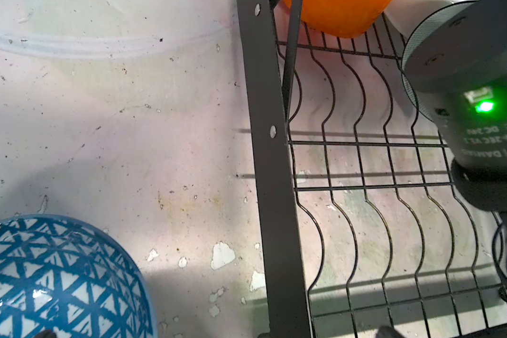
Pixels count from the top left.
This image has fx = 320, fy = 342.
Q: Sideways distance, fingertips to the blue-and-white bowl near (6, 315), in cm?
A: left: 11.7 centimetres
Q: Moving forward 4 centimetres along where it's aimed, does the hand stay short of the blue-and-white bowl? Reply YES or NO.
A: YES
